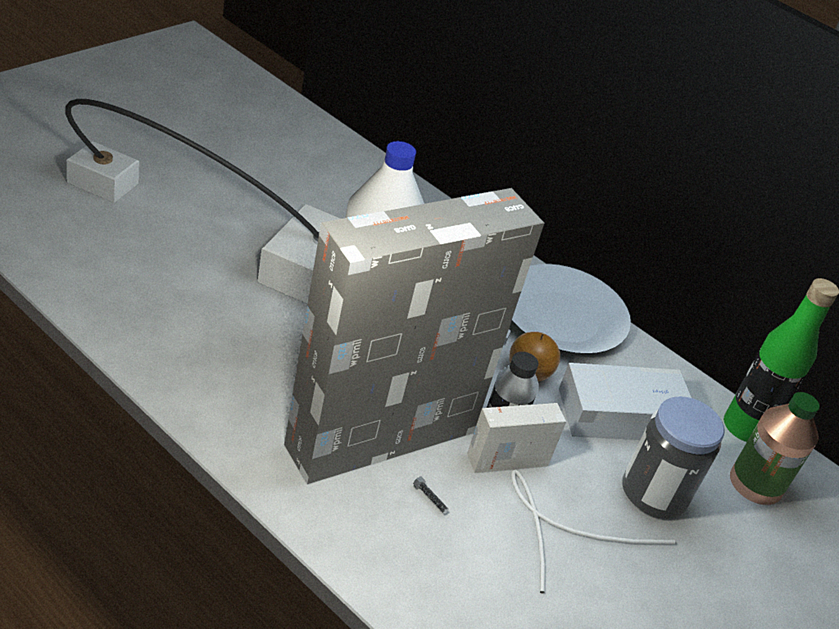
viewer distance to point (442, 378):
46 in
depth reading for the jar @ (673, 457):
46 in
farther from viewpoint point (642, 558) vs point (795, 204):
Point (795, 204)
